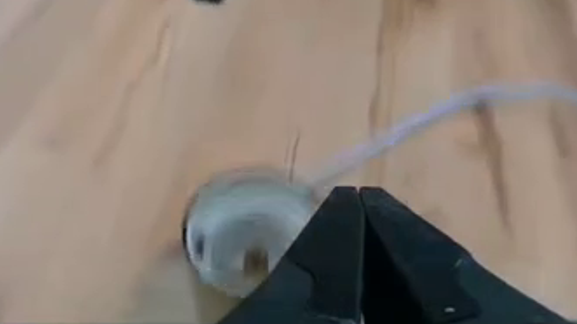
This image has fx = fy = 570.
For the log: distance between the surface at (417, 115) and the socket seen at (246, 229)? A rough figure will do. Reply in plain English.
approx 17 cm
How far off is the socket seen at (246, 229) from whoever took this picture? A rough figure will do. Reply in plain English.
Roughly 17 cm.
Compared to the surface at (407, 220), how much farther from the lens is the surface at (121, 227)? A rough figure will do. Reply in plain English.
Close to 18 cm.
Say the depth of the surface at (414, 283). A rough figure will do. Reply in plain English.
About 7 cm.
